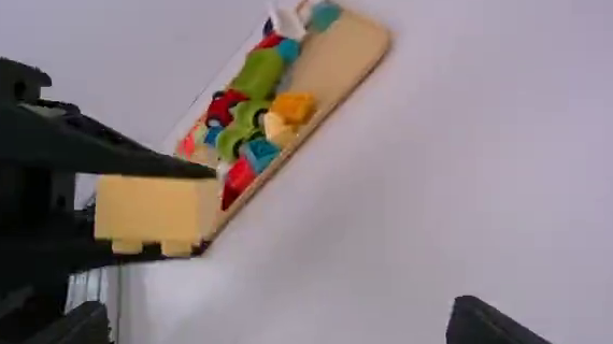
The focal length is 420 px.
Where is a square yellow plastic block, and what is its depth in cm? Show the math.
Location: (137, 209)
Edges: (96, 207), (216, 211)
Size in the image = √((216 - 96)² + (211 - 207)²) = 120 px
Physical size ≈ 3.9 cm
Depth = focal length × physical size / size in the image = 420 × 3.9 / 120 = 13.7 cm
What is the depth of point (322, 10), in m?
0.601
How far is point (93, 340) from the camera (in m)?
0.087
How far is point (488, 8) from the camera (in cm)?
40.0
